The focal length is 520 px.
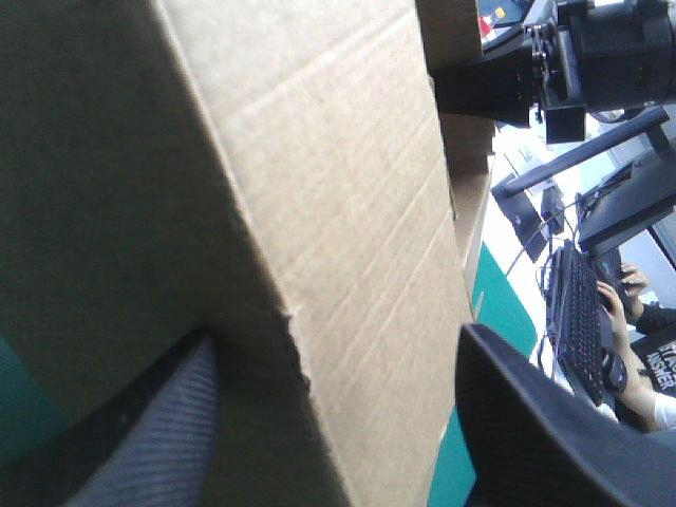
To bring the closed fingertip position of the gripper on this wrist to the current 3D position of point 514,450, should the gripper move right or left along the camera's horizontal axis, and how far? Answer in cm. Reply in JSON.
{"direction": "right", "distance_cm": 2.8}

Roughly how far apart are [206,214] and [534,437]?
6.8 centimetres

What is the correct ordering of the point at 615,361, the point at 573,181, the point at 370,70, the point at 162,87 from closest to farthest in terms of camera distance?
the point at 162,87 < the point at 370,70 < the point at 615,361 < the point at 573,181

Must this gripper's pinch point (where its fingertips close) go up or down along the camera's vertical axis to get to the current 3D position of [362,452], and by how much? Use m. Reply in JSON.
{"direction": "down", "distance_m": 0.028}

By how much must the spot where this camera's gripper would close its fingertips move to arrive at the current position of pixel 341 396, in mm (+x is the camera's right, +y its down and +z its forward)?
(0, 11, 11)

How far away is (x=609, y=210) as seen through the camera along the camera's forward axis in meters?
0.725

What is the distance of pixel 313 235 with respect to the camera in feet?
0.402

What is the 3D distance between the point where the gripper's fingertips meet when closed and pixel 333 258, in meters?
0.026

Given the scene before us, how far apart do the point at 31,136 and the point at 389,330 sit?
106 millimetres

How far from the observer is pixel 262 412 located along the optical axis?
0.124 meters

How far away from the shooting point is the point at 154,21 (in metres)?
0.086

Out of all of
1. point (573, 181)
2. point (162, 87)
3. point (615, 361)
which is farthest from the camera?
point (573, 181)

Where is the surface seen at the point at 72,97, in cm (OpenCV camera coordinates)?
(-4.9, -2.4, 9.8)

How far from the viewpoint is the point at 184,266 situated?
0.361ft

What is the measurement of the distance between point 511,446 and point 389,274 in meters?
0.077

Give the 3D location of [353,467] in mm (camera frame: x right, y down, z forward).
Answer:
(5, 62, 135)

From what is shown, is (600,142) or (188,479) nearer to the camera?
(188,479)

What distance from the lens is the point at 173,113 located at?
9.3cm

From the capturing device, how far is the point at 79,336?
134 millimetres

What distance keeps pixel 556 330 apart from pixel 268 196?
585 mm

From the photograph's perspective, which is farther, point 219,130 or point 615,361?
point 615,361

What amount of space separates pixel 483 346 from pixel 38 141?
0.098m

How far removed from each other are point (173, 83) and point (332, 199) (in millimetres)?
52

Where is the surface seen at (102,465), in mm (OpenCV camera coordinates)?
(-29, 30, 67)

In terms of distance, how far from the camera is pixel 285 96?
11.6 centimetres

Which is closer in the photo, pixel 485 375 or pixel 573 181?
pixel 485 375

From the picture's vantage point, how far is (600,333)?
651 millimetres
